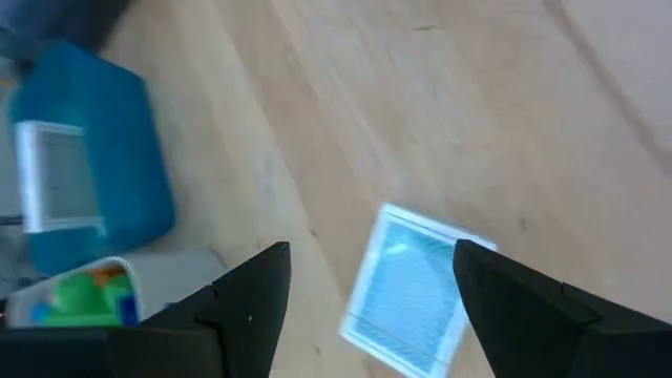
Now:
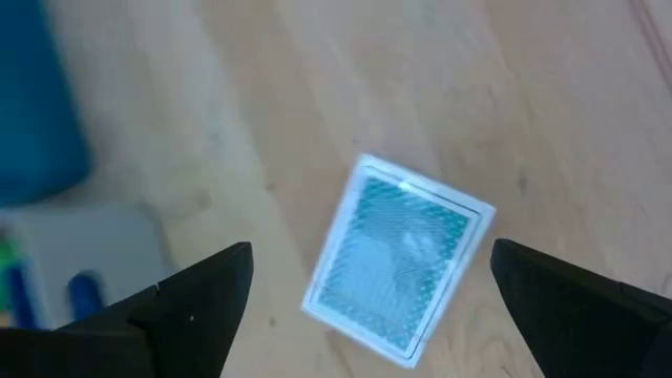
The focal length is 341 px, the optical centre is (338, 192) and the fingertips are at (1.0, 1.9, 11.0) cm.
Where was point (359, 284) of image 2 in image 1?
[387, 314]
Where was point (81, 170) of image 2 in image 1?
[169, 221]
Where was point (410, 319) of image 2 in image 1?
[431, 345]
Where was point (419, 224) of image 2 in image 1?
[434, 260]
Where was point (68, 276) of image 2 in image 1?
[160, 304]
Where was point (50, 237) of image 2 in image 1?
[148, 274]
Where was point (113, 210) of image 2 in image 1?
[192, 253]
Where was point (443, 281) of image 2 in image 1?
[456, 310]
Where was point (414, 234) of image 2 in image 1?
[430, 269]
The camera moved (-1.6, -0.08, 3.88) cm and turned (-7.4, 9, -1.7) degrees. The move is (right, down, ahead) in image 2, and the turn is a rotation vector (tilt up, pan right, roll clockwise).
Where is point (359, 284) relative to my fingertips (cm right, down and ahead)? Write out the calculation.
Same point in image 1: (387, 314)
Lens distortion: small
Corrected for the turn = (387, 314) rotated by (7.4, -9, 1.7) degrees = (329, 266)
Disparity in x = 329 - 359 = -30 px
Pixels from centre = 329 - 338 = -9 px
Depth = (focal length · move right - pixels from centre · move ahead) / disparity = (341 · (-1.6) - (-9) · 3.88) / (-30) = (-545.6 - (-34.92)) / (-30) = -510.68 / (-30) = 17.0 cm
Right of the camera = (x - centre x) · depth / focal length = (359 - 338) · 17.0 / 341 = 1.0 cm
Down from the camera = (y - centre y) · depth / focal length = (284 - 192) · 17.0 / 341 = 4.6 cm
Offset = (right, down, depth) - fingertips = (1.0, 4.6, 17.0) - (1.0, 1.9, 11.0) = (0.0, 2.7, 6.0) cm
Is that point where the fingertips would close? no
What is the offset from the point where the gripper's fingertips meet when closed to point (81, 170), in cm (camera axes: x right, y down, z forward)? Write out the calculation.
Same point in image 1: (169, 221)
Lens distortion: small, but there's too little parallax to triangulate reliably
Depth ≈ 24.7 cm
Right of the camera ≈ -18.9 cm
Down from the camera ≈ -1.6 cm
Offset = (right, down, depth) - fingertips = (-18.9, -1.6, 24.7) - (1.0, 1.9, 11.0) = (-19.9, -3.5, 13.7) cm
Is that point where the fingertips would close? no
